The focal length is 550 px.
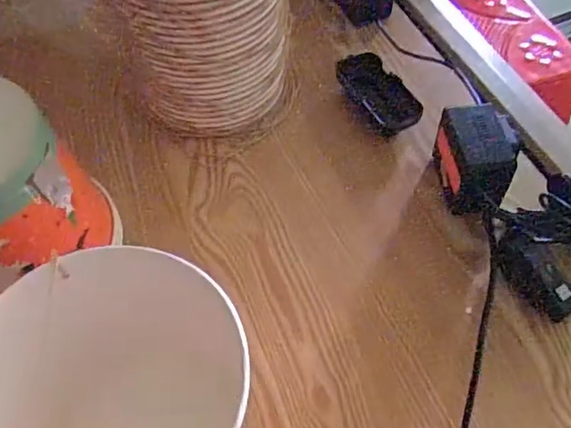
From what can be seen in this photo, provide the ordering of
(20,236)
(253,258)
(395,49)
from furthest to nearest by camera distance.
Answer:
(395,49), (253,258), (20,236)

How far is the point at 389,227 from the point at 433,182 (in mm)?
67

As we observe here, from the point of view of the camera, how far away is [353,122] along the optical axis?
1.905 ft

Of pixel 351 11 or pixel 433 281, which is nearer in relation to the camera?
pixel 433 281

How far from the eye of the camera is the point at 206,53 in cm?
49.5

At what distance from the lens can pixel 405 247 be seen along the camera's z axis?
0.491m

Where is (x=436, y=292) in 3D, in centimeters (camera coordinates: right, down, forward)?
(12.9, 6.7, 46.5)

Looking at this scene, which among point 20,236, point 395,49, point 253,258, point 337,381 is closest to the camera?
point 20,236

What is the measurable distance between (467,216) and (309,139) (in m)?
0.179

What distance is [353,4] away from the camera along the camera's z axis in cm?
67.2

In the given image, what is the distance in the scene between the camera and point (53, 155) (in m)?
0.394

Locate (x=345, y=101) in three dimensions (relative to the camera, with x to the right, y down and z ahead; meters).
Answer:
(0.065, -0.122, 0.592)

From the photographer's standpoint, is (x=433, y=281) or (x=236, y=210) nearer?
(x=433, y=281)

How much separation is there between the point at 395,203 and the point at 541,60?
22.27 inches

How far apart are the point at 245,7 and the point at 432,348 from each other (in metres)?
0.329

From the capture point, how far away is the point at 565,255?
44.5cm

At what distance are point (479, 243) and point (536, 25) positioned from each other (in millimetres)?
672

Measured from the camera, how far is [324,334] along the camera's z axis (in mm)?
451

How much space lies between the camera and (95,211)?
48.7 centimetres

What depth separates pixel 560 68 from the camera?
2.894 ft

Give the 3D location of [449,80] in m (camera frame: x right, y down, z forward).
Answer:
(0.179, -0.146, 0.589)

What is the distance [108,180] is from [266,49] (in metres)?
0.201

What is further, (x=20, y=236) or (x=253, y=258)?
(x=253, y=258)
